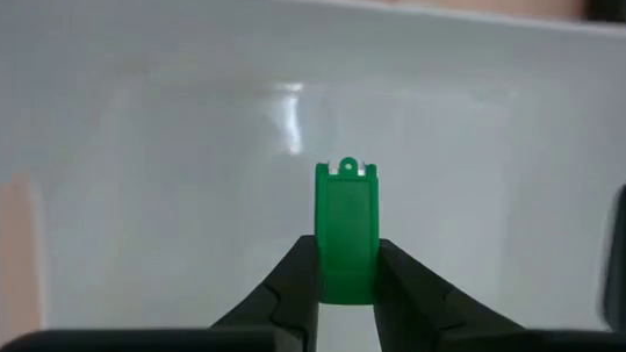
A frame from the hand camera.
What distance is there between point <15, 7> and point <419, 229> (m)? 0.180
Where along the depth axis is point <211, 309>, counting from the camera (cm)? 16.0
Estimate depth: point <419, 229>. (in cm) 17.4
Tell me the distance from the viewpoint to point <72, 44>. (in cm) 14.2
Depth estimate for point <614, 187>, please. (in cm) 14.0
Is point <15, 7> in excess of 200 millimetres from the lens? No.
